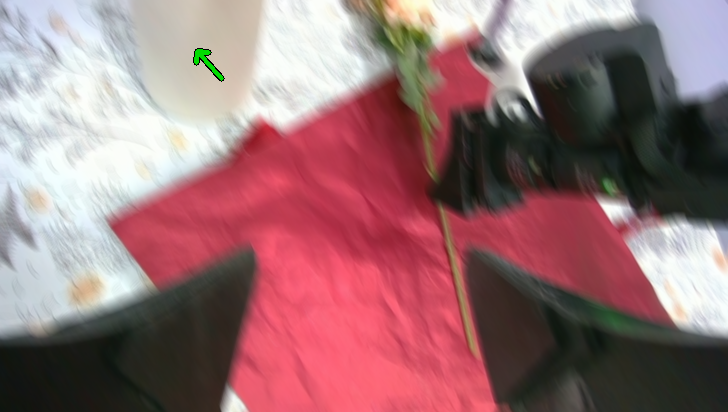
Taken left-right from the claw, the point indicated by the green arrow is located 12 centimeters left.
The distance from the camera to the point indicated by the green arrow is 26 centimeters.
